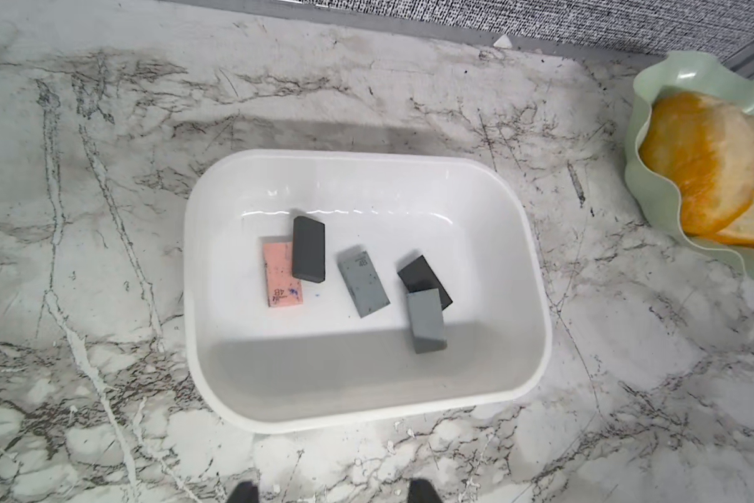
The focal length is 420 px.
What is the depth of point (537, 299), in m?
0.292
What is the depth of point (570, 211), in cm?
39.9
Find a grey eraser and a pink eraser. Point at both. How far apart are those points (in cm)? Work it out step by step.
Grey eraser: at (427, 326), depth ≈ 31.4 cm
Pink eraser: at (278, 250), depth ≈ 30.6 cm
Gap in the image plane ≈ 12.2 cm
Depth gap = 31.4 − 30.6 = 0.8 cm
Distance = √(gap in the image plane² + depth gap²) = √(12.2² + 0.8²) = 12.2 cm
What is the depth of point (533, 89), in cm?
42.7
